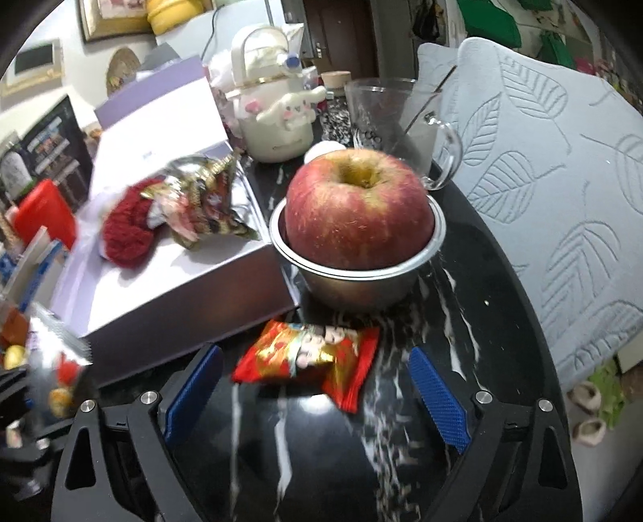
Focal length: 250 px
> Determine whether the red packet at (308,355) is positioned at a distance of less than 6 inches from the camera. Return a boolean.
True
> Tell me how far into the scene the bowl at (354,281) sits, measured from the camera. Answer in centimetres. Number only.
10.5
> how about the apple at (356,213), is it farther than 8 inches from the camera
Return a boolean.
False
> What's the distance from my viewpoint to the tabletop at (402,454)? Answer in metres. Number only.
0.097
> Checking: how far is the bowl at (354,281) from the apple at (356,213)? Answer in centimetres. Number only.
2.9
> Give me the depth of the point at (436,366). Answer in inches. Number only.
3.4
